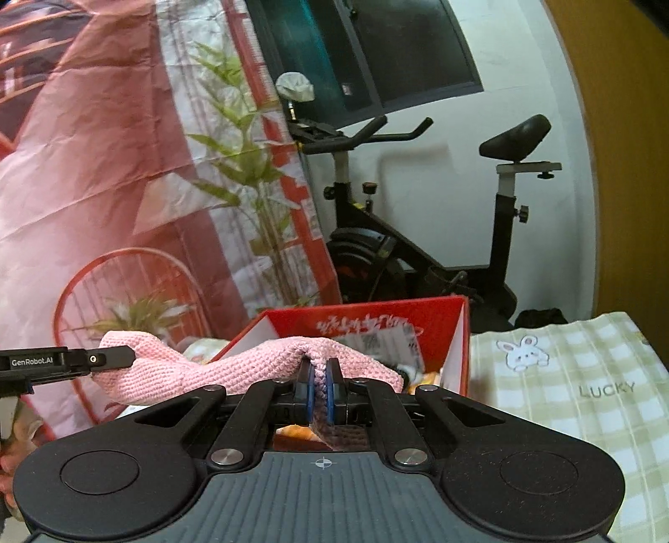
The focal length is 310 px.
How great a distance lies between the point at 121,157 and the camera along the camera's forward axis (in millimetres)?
600

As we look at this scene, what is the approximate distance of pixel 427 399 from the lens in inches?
3.23

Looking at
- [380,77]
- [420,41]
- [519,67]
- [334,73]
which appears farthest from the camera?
[334,73]

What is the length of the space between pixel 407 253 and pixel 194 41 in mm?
1040

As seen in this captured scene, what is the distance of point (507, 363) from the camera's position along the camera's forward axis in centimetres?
39.1

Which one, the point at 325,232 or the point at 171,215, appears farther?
the point at 325,232

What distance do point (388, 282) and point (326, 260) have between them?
25.1 centimetres

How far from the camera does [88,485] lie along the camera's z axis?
3.8 cm

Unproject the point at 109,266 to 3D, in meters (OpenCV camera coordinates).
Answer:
(-0.491, -0.059, 0.607)

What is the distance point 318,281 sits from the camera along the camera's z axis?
1120 mm

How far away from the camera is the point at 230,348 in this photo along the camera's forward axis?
42.0cm

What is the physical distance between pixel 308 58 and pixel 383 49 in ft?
1.678

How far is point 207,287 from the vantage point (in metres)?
0.817

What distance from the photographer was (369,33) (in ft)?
3.579

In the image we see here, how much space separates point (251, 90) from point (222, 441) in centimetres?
108.5

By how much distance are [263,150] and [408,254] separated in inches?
24.07

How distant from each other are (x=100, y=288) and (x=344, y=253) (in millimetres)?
878

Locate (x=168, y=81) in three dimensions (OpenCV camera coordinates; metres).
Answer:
(-0.429, -0.594, 0.655)

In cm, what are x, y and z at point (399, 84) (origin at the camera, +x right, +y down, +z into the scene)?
(35.9, -93.7, 115.0)

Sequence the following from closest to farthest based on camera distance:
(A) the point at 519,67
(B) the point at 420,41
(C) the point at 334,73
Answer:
(A) the point at 519,67
(B) the point at 420,41
(C) the point at 334,73

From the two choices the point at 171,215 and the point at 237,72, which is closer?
the point at 171,215

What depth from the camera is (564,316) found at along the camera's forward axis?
1012mm
